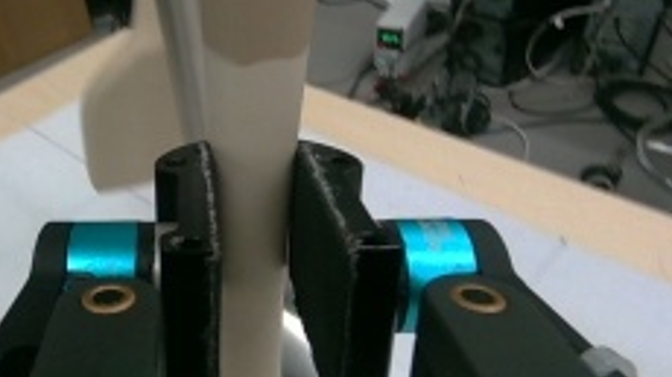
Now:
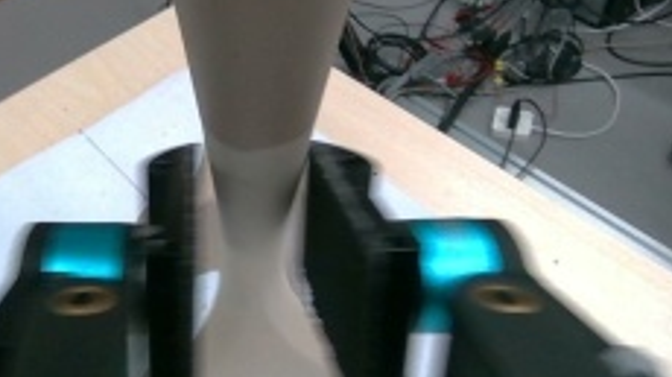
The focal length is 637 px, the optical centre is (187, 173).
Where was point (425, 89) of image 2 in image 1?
hidden
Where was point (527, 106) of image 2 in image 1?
hidden
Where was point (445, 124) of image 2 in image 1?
hidden
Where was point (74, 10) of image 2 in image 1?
hidden
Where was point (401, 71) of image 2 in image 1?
hidden
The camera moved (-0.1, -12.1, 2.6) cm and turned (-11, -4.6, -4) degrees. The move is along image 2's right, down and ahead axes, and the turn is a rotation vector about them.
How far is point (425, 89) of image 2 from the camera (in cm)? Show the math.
Match in image 1: hidden, so can't triangulate
Depth by eye ≈ 144.4 cm
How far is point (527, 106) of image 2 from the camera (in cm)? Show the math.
Match in image 1: hidden, so can't triangulate
Depth by eye ≈ 133.1 cm
